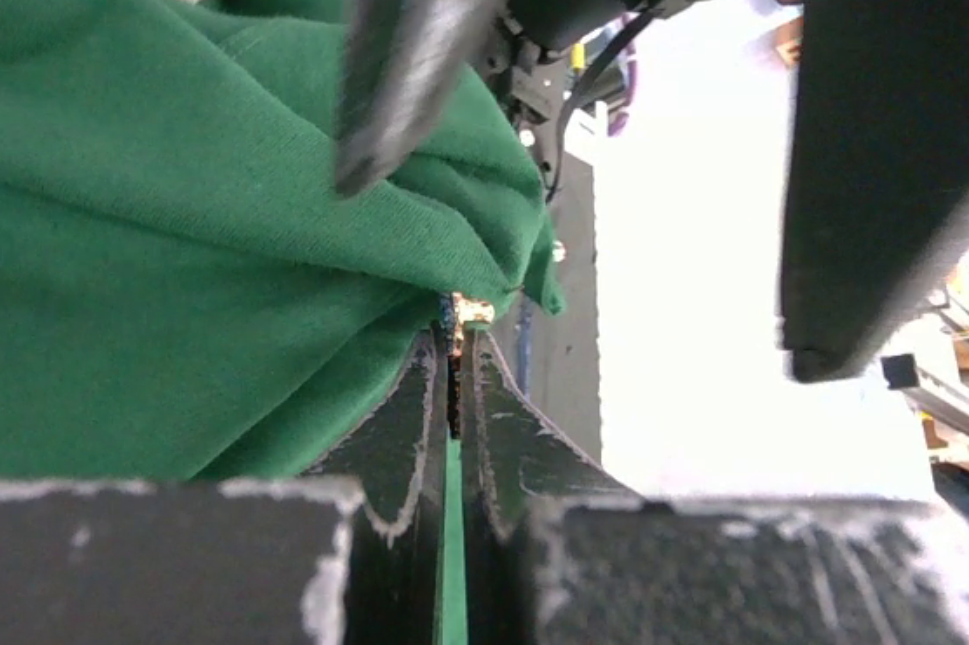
[INFO] lateral correction for the green fabric at pixel (56, 283): 8.6 centimetres left
[INFO] the green fabric at pixel (56, 283) forward offset from the fingertips along the approach axis: 1.7 centimetres
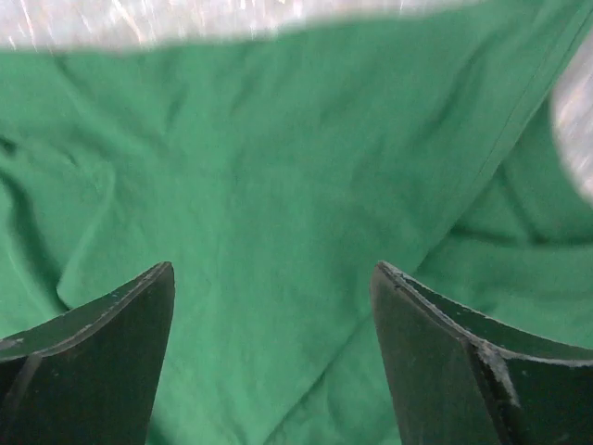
[INFO] lateral correction for the dark green T-shirt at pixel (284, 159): 0.7 centimetres right
[INFO] the dark green T-shirt forward offset from the fingertips along the approach axis: 10.6 centimetres
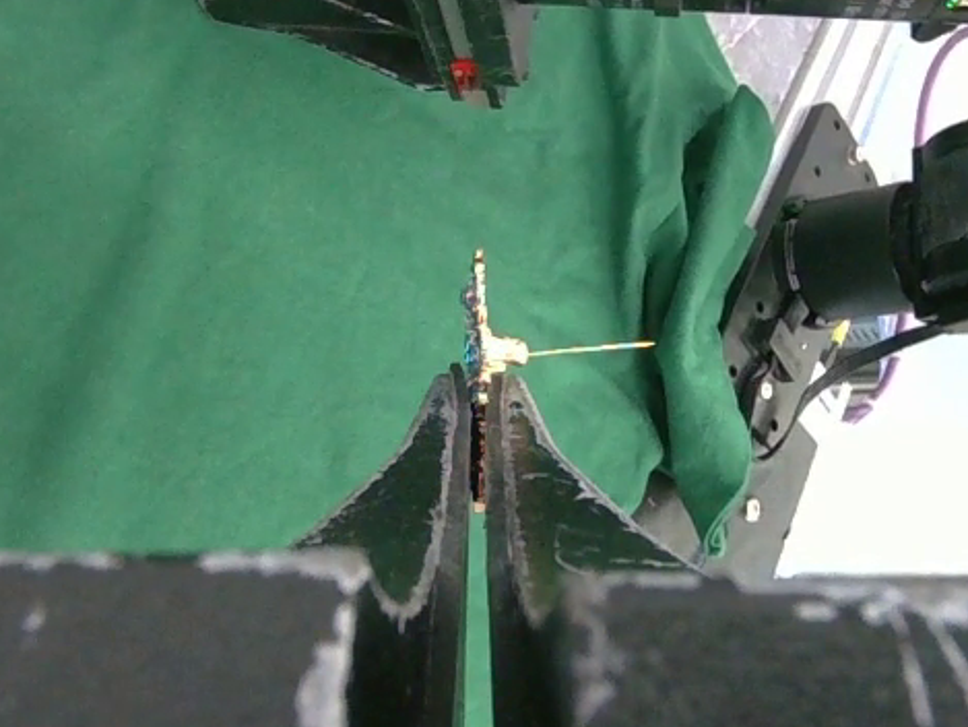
[INFO] lateral correction for the green fabric at pixel (44, 236): 11.4 centimetres left
[INFO] the green fabric at pixel (44, 236) forward offset from the fingertips along the approach axis: 7.6 centimetres
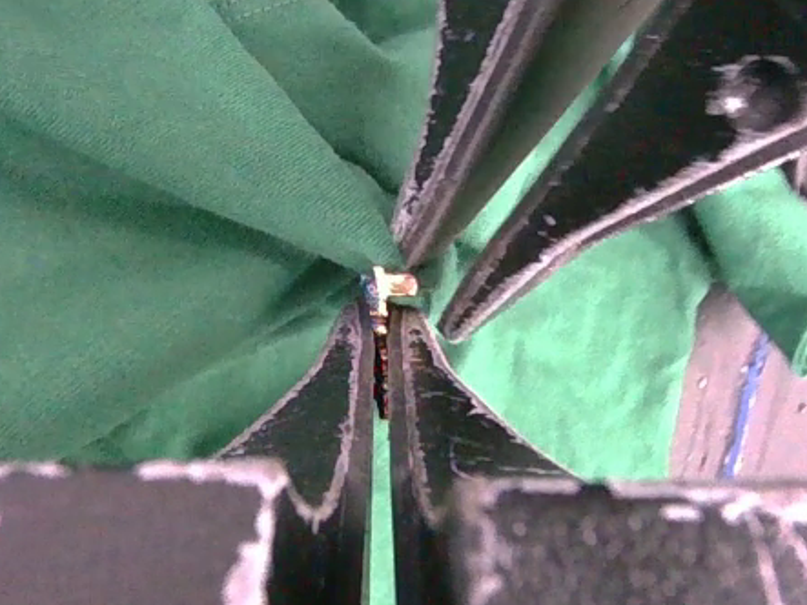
[INFO] lateral correction for the green fabric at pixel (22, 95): 6.2 centimetres left
[INFO] the green fabric forward offset from the fingertips along the approach axis: 2.3 centimetres
